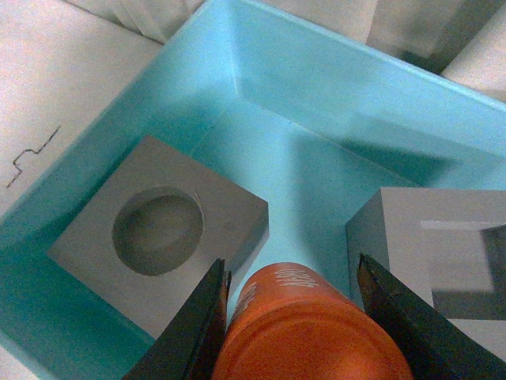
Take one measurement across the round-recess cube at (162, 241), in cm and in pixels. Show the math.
Physical size: about 9.1 cm
Edge pixels: (112, 306), (215, 173)
Size in the image = sqrt((215 - 112)^2 + (306 - 173)^2) = 168 px
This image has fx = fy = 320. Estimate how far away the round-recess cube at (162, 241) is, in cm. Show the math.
Depth = focal length * physical size / size in the image = 320 * 9.1 / 168 = 17.3 cm
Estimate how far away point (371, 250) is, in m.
0.189
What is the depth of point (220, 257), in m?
0.167
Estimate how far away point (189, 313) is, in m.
0.073
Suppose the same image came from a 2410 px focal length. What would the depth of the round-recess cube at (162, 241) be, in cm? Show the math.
Depth = focal length * physical size / size in the image = 2410 * 9.1 / 168 = 130.5 cm
